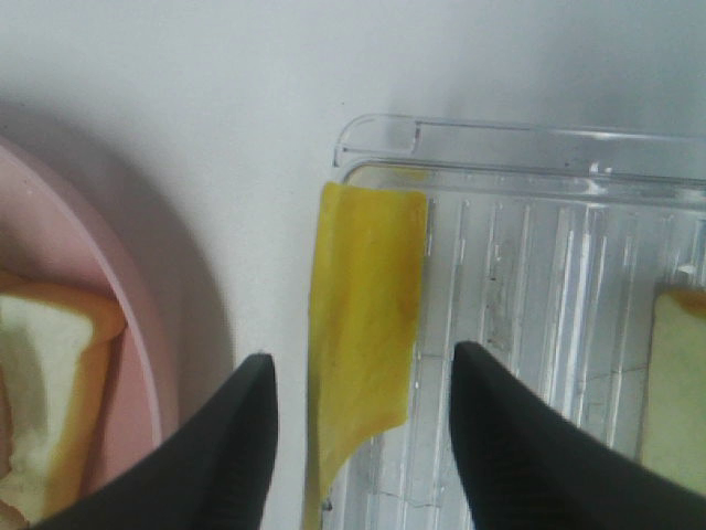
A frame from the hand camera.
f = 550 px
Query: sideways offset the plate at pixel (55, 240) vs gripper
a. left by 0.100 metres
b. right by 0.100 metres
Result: a. left by 0.100 metres
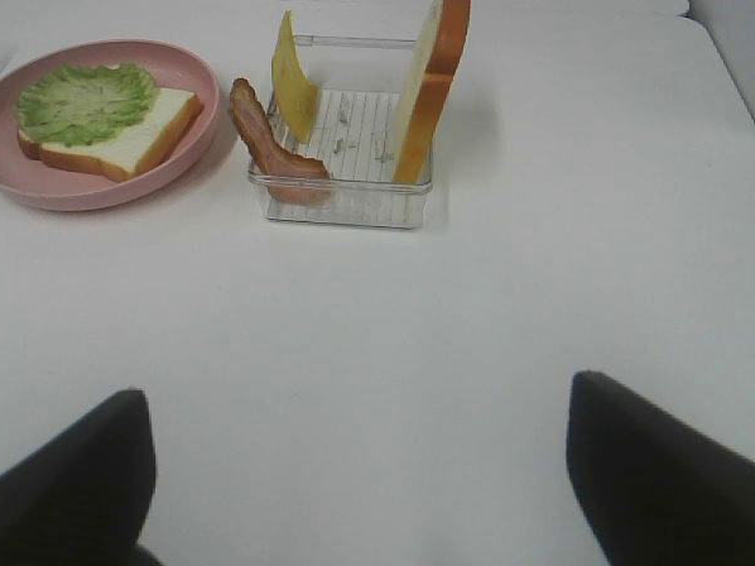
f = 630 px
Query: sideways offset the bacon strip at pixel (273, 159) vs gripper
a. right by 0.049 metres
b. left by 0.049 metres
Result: b. left by 0.049 metres
